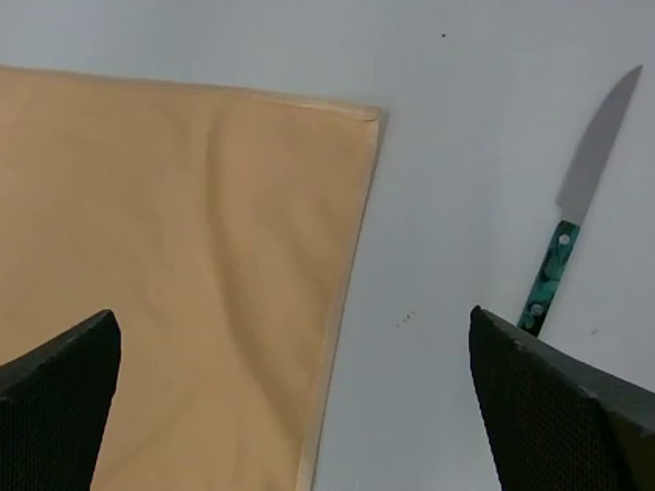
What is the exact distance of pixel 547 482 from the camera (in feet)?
0.34

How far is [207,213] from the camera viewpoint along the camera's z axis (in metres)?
0.40

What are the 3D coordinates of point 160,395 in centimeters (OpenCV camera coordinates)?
(-10.2, 9.2, 36.9)

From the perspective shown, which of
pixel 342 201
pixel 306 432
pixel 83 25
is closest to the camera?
pixel 306 432

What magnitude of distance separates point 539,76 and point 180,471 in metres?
0.34

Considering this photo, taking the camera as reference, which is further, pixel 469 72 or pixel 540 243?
pixel 469 72

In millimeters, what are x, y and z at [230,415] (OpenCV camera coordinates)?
(-58, 101, 360)

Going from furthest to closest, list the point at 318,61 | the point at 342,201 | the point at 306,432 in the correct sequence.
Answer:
the point at 318,61 → the point at 342,201 → the point at 306,432

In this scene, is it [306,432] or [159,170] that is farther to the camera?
[159,170]

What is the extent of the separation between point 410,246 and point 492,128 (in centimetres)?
9.7

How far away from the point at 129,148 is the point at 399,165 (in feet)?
0.63

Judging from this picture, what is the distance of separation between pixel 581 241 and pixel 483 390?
262 millimetres

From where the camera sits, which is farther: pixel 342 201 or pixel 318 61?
pixel 318 61

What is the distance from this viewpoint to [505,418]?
123mm

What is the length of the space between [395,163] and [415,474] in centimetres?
18.9

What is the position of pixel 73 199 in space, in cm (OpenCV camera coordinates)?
(-17.9, -3.2, 41.7)

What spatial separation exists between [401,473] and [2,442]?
0.937 ft

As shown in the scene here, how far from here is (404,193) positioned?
1.283 feet

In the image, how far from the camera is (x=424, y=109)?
0.41 m

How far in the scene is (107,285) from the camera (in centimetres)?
39.5

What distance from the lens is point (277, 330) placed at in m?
0.37

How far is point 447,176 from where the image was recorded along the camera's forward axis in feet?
1.28

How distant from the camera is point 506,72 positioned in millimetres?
409
